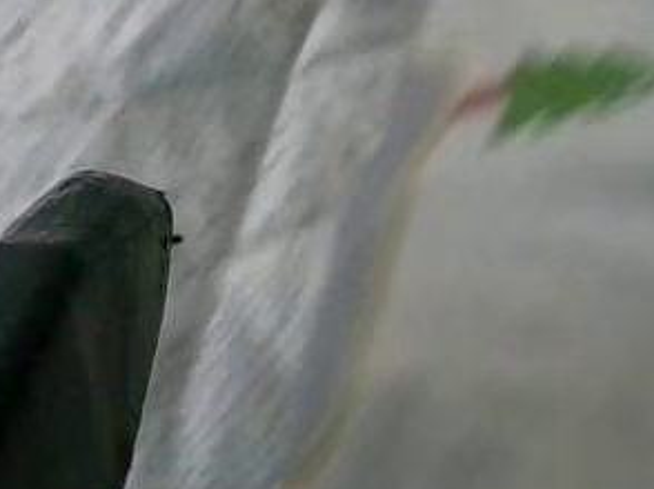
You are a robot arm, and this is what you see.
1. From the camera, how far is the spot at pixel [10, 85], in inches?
17.1 in
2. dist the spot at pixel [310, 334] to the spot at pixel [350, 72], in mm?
175 mm
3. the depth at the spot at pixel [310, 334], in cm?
35.2 cm
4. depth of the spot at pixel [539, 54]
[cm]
25.8 cm
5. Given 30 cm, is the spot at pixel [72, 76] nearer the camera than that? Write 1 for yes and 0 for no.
0
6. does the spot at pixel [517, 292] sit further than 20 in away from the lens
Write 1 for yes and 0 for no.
0
